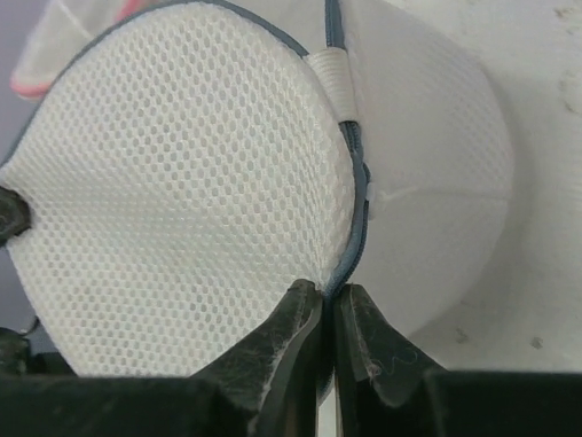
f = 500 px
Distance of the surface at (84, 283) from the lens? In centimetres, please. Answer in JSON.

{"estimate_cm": 20.7}

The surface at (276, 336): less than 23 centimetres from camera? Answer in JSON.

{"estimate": true}

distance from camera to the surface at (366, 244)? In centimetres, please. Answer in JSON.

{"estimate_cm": 15.0}

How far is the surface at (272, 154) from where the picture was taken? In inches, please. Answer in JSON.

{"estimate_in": 6.4}

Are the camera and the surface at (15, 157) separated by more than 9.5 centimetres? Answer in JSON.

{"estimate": true}

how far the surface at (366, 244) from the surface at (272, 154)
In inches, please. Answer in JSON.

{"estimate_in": 1.7}

